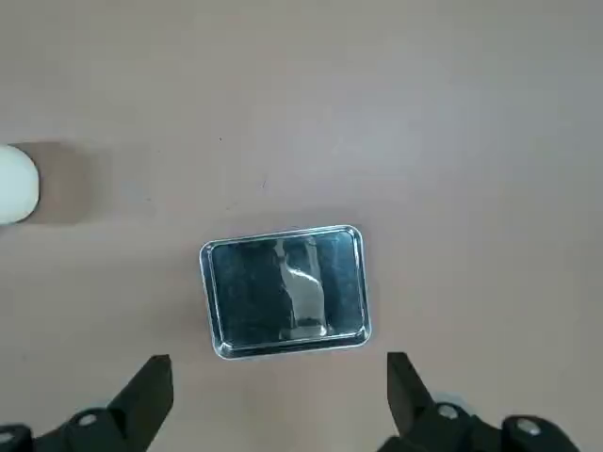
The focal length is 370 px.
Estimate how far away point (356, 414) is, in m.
0.635
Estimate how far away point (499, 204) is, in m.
0.593
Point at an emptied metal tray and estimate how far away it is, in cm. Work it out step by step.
Pixel: (285, 291)
Edge pixels: (207, 299), (365, 284)
Size in pixels = √((365 − 207)² + (299 − 284)²) = 159 px
Actual size ≈ 26.3 cm
Depth = focal length × actual size / size in pixels = 370 × 26.3 / 159 = 61.2 cm
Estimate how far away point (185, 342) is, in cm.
62.6
